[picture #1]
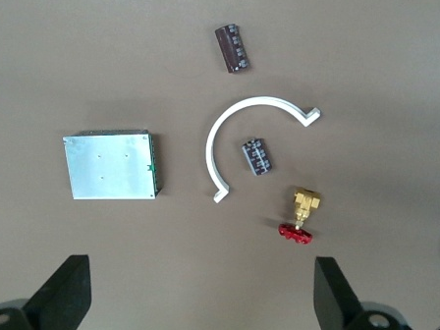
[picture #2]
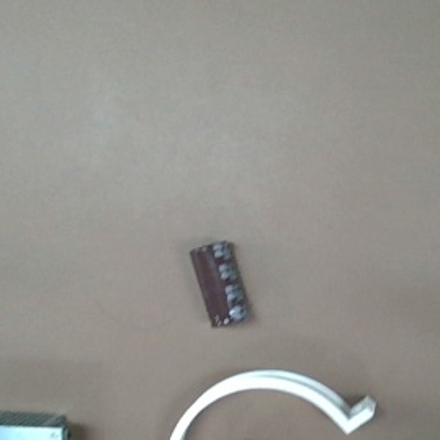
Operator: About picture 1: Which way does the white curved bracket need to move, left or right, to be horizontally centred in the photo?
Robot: Left.
